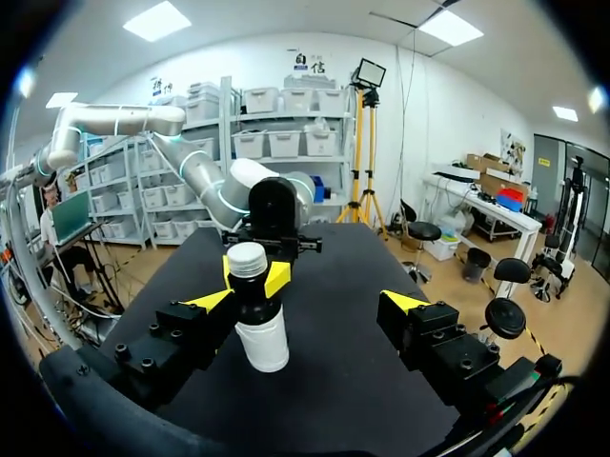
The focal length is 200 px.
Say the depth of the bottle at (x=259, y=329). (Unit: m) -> 0.195 metres
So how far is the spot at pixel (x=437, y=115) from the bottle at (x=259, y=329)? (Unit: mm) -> 2984 millimetres
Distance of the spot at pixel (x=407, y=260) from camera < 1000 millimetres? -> No
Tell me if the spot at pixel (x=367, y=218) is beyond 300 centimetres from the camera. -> No
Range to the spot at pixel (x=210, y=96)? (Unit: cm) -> 145.6 centimetres
